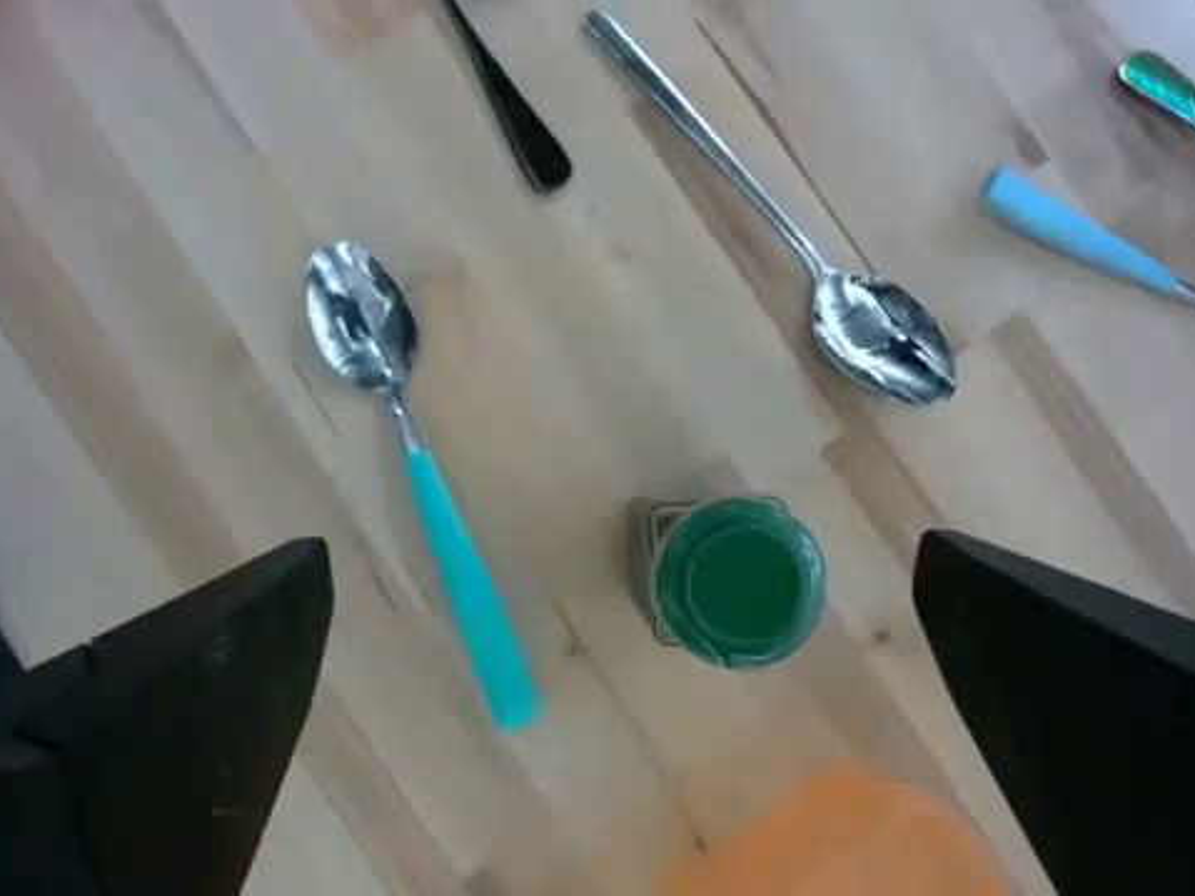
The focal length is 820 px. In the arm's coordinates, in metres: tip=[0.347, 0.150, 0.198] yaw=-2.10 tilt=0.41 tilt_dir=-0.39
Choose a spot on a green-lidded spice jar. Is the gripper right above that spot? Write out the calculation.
Green-lidded spice jar: pixel (729, 567)
Where the gripper would land: (625, 514)
Error right in the image: about 0.025 m
Error up in the image: about -0.009 m
Image right, in the arm's axes = (cos(yaw), sin(yaw)) = (cos(-2.10), sin(-2.10)) = (-0.505, -0.863)
Image up, in the arm's axes = (-sin(yaw), cos(yaw)) = (0.863, -0.505)
Move = error right * image right + error up * image up = 0.025 * (-0.505, -0.863) + (-0.009) * (0.863, -0.505) = (-0.020, -0.017) m
Goal = tip + move = (0.347, 0.150) + (-0.020, -0.017) = (0.327, 0.133) m
Length of the move = sqrt((-0.020)^2 + (-0.017)^2) = 0.026 m
Lined up (within 0.02 m)? 0.026 >= 0.02, so no
